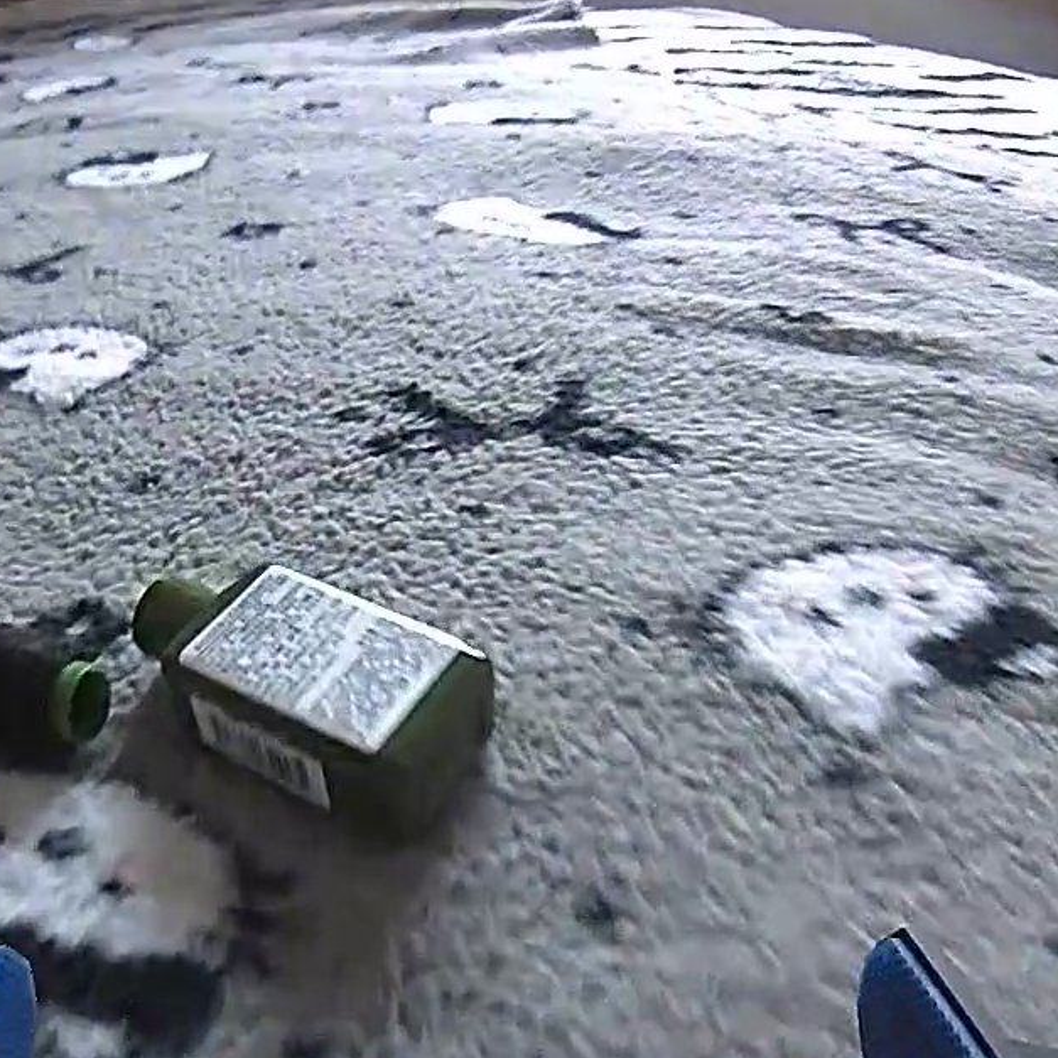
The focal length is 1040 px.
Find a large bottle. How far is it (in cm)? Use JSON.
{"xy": [304, 682], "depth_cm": 20.7}
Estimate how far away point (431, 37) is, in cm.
80.2
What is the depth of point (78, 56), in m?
0.877
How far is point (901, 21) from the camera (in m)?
1.199
